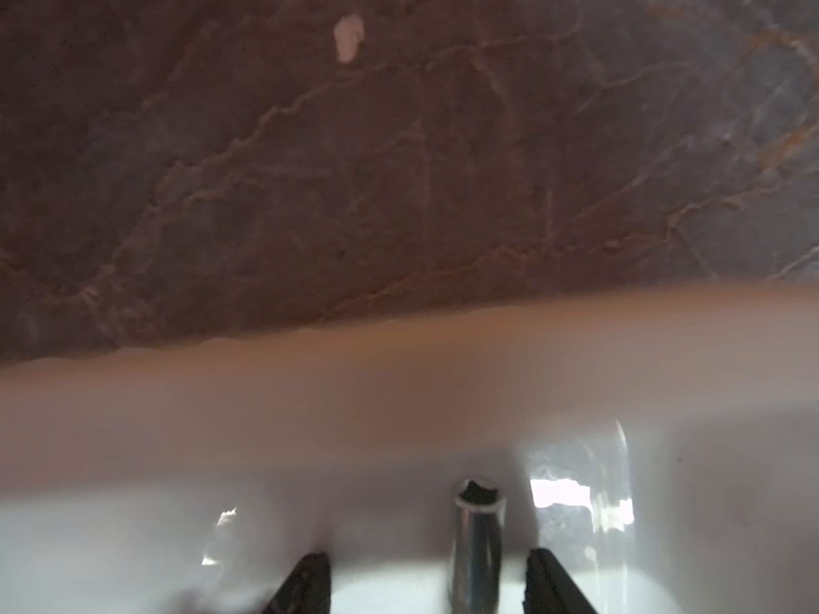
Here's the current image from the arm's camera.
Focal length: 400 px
My fingers reach the long chrome socket located at column 474, row 583 once I move 1.1 centimeters right, 0.0 centimeters down and 0.3 centimeters back.
